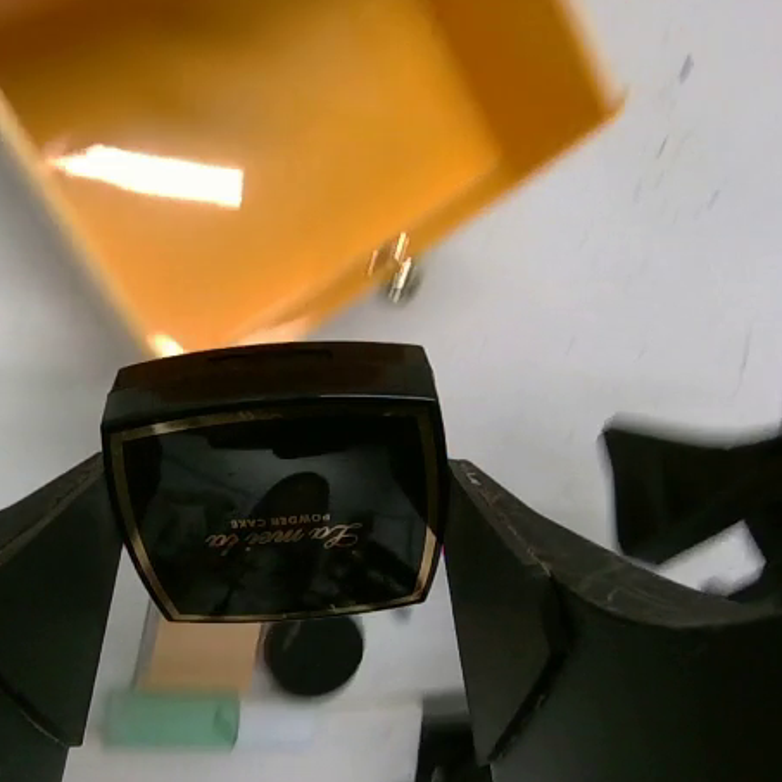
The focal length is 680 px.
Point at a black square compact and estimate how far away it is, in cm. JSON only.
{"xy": [277, 468], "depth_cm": 12.9}
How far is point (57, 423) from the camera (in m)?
0.36
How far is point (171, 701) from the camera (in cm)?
39.0
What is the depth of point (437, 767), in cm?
45.5
